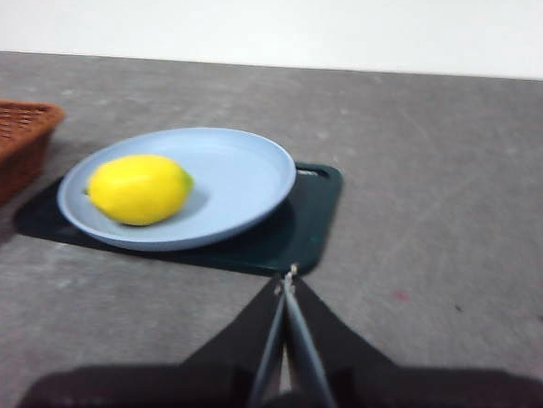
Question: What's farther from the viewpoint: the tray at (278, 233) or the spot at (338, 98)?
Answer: The spot at (338, 98).

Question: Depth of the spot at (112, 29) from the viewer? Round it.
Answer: 81 cm.

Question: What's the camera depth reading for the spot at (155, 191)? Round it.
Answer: 33 cm.

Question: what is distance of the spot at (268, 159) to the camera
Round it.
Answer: 41 cm.

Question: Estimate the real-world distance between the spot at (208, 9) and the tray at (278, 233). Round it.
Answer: 55 cm.

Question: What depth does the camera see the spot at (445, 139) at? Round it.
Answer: 49 cm.

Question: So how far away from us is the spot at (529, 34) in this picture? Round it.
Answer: 64 cm.

